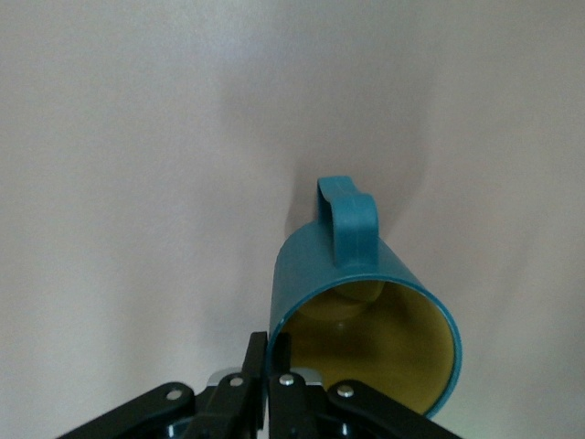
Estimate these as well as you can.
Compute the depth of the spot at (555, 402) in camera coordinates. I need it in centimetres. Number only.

32.8

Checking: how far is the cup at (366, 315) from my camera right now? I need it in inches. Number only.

8.7

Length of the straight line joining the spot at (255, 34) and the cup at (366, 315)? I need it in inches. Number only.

7.3

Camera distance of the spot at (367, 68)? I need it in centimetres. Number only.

22.5

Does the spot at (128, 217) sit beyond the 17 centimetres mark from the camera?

Yes

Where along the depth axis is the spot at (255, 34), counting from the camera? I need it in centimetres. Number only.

21.3

